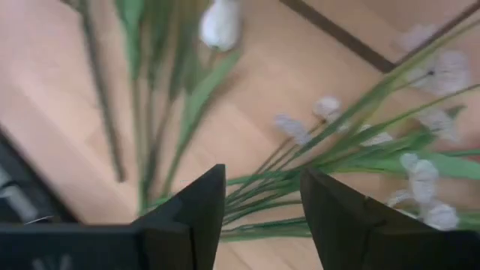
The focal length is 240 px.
Prompt: How far is it from the fingertips to the flower at x=220, y=23? I need it in centimeters. Tell me briefly.
Response: Estimated at 14.2 centimeters.

